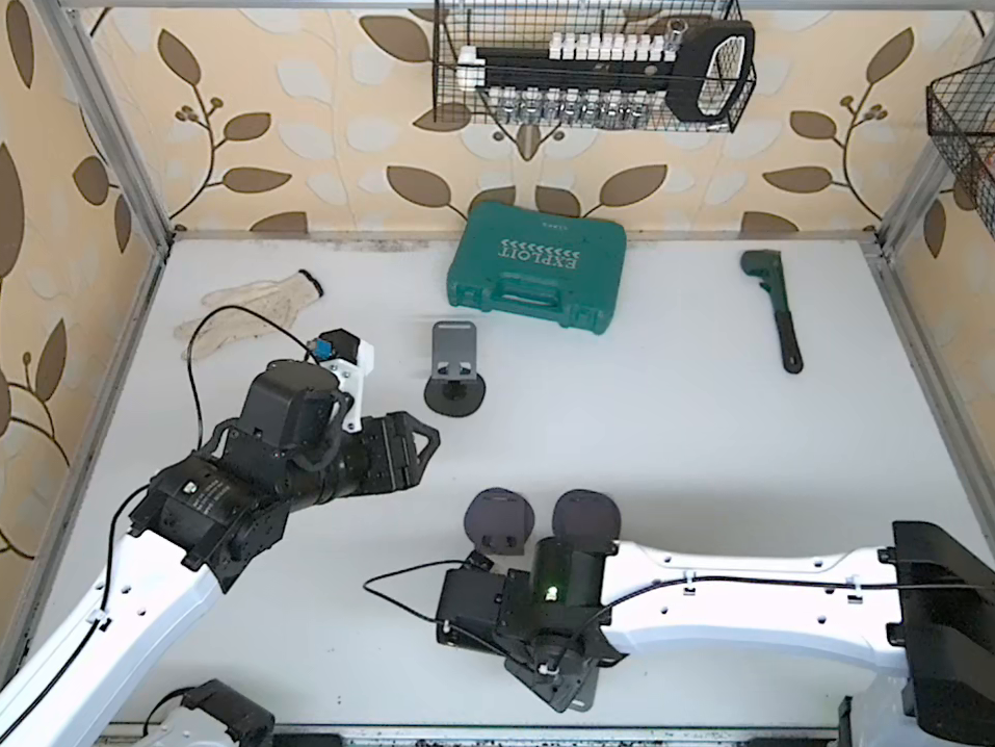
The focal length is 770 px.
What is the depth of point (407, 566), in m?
0.689
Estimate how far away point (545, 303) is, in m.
1.121
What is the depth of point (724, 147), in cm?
113.5
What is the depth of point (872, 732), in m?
0.594
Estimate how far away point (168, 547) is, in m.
0.493
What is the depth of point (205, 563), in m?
0.489
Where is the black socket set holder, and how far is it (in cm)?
(603, 78), 86.0 cm
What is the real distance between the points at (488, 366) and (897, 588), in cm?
69.9
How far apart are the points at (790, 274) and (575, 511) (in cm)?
53.6
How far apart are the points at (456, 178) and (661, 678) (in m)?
0.735
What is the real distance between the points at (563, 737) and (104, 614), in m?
0.517
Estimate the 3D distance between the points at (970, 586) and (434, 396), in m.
0.686
